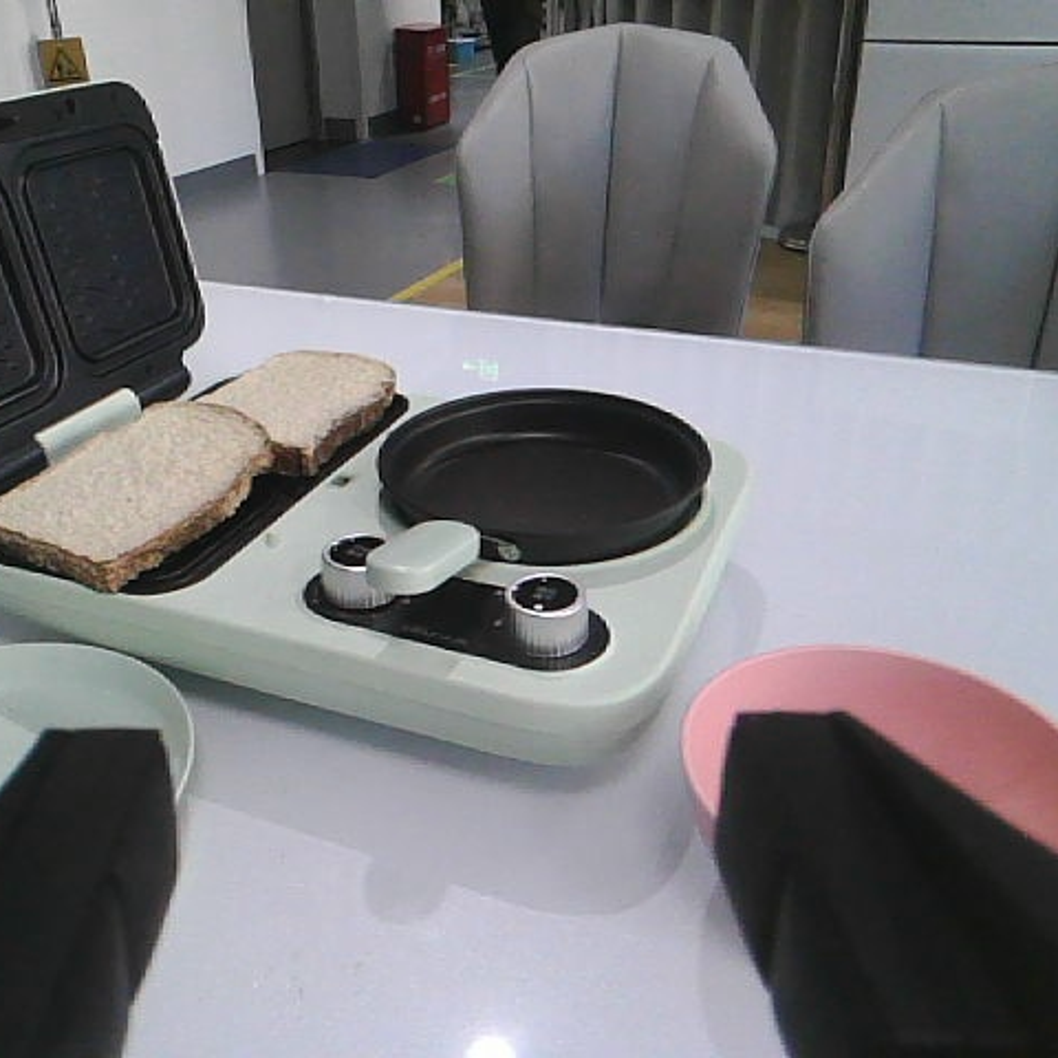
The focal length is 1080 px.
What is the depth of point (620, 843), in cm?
41.3
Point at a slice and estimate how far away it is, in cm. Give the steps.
Location: (146, 486)
Endpoints: (26, 561), (253, 422)
Size in pixels = √((253 - 26)² + (561 - 422)²) = 266 px
Physical size ≈ 13.4 cm
Depth = focal length × physical size / size in pixels = 1080 × 13.4 / 266 = 54.4 cm
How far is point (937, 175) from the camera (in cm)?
119.9
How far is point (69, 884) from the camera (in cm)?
7.9
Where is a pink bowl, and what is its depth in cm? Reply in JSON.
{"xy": [968, 728], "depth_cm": 39.6}
